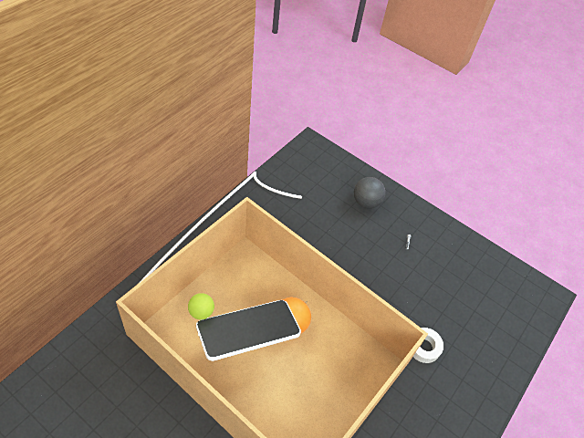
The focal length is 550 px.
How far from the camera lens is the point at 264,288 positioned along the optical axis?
104.3 centimetres

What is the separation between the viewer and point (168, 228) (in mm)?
1451

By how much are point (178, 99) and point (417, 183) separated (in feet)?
3.94

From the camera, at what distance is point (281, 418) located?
90.3 centimetres

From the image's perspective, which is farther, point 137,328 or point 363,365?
point 363,365

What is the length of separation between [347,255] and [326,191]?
0.550ft

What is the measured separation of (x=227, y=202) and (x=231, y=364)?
0.36 metres

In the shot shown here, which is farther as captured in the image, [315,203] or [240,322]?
[315,203]

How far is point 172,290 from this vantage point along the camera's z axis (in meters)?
0.99

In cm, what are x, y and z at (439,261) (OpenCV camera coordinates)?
(30.0, 8.6, 112.5)

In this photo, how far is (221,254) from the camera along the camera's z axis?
1.07 m

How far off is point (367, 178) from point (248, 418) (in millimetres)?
535

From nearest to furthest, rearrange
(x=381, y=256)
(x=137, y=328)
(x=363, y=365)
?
(x=137, y=328), (x=363, y=365), (x=381, y=256)

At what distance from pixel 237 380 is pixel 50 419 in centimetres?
29.8

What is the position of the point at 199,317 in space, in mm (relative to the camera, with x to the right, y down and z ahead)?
(-149, 157, 887)

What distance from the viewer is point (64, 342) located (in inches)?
37.24

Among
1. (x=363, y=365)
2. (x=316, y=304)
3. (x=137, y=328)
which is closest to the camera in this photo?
(x=137, y=328)

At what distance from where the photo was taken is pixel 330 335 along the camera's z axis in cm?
100.0

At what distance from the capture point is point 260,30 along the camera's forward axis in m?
2.61

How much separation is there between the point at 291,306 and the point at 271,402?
0.16 metres

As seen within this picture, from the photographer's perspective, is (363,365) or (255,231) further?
(255,231)

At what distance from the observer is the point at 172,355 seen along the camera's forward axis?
830 mm

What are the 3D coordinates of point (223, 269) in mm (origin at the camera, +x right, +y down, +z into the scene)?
(-132, 97, 1060)
